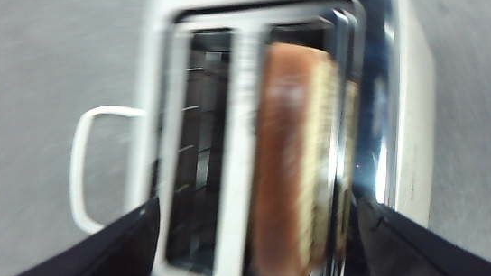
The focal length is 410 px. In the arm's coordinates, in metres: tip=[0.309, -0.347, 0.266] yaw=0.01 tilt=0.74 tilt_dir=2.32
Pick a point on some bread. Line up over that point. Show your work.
Bread: pixel (290, 171)
Going straight down, the gripper lands at: (260, 209)
Offset right in the picture ≈ -0.010 m (measured parallel to the ground, though from here the point appears right of the landing spot)
Offset up in the picture ≈ 0.014 m
Picture right, in the arm's axes = (cos(yaw), sin(yaw)) = (cos(0.01), sin(0.01)) = (1.000, 0.010)
Picture up, in the arm's axes = (-sin(yaw), cos(yaw)) = (-0.010, 1.000)
Move = offset right · picture right + offset up · picture up = -0.010 · (1.000, 0.010) + 0.014 · (-0.010, 1.000) = (-0.010, 0.014) m
New position = tip + move = (0.309, -0.347) + (-0.010, 0.014) = (0.299, -0.333) m
Length of the move = √((-0.010)² + 0.014²) = 0.017 m
Lined up before the move (within 0.02 m)? 0.017 < 0.02, so yes
